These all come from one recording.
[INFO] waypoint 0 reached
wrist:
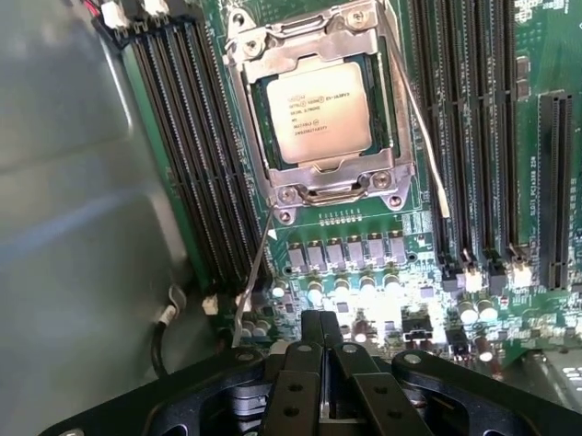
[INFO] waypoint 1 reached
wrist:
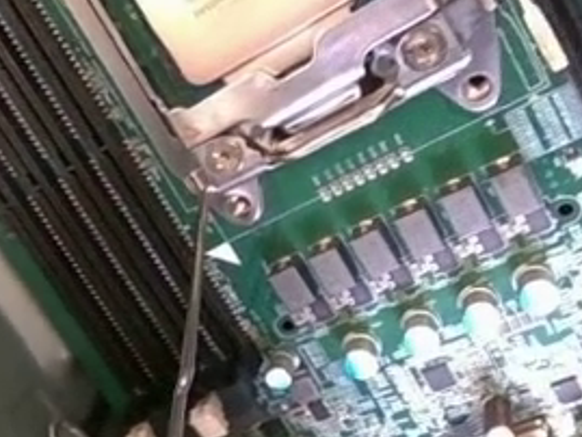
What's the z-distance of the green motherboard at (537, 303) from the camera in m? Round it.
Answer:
0.19 m.
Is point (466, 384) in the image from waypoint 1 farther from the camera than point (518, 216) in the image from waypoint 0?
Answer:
Yes.
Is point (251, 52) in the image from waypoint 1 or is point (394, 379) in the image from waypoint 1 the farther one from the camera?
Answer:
Point (394, 379) in the image from waypoint 1.
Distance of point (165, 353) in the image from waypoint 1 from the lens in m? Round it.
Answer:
0.22 m.
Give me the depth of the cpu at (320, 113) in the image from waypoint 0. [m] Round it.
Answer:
0.16 m.
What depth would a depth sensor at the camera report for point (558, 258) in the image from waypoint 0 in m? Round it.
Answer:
0.16 m.
